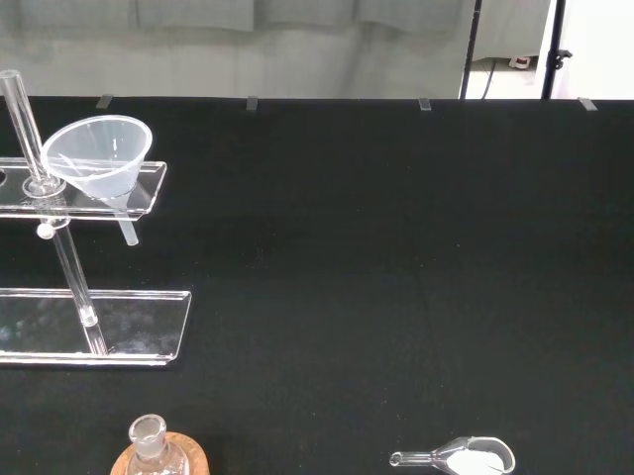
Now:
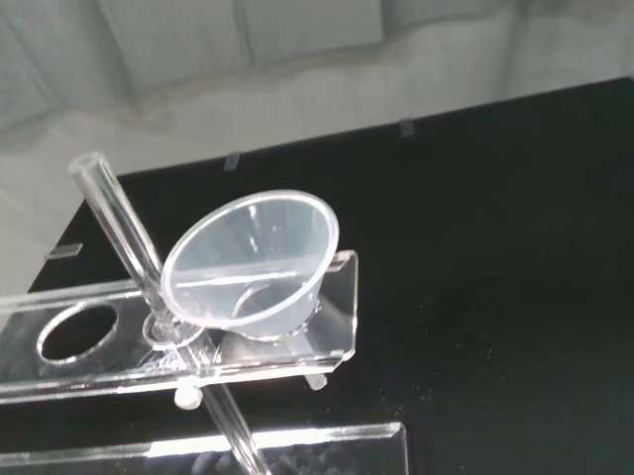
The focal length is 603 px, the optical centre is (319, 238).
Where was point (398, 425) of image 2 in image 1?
[188, 292]
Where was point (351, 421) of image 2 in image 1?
[156, 288]
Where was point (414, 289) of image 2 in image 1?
[224, 216]
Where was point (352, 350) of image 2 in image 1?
[149, 209]
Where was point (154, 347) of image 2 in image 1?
[28, 195]
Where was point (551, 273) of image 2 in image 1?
[315, 219]
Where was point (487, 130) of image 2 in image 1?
[309, 119]
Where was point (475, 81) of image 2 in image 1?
[324, 82]
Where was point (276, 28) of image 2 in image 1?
[164, 0]
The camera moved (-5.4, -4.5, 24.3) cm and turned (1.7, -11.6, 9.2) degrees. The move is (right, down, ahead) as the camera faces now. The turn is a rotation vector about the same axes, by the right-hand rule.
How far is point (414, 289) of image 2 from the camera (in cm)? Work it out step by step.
Match in image 1: (224, 216)
Lens distortion: small
With the camera's turn undone = (224, 216) rotated by (-1.7, 11.6, -9.2) degrees = (346, 240)
Disparity in x = 346 − 414 = -68 px
Pixels from centre = 346 − 319 = 27 px
Depth = (focal length × move right − pixels from centre × move ahead) ÷ disparity = (603 × (-5.4) − 27 × 24.3) ÷ (-68) = (-3256.2 − 656.1) ÷ (-68) = -3912.3 ÷ (-68) = 57.5 cm
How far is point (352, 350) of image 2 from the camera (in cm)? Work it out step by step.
Match in image 1: (149, 209)
Lens distortion: small
With the camera's turn undone = (149, 209) rotated by (-1.7, 11.6, -9.2) degrees = (274, 245)
Disparity in y = 245 − 350 = -105 px
Pixels from centre = 245 − 238 = 7 px
Depth = (focal length × move down − pixels from centre × move ahead) ÷ disparity = (603 × (-4.5) − 7 × 24.3) ÷ (-105) = (-2713.5 − 170.1) ÷ (-105) = -2883.6 ÷ (-105) = 27.5 cm
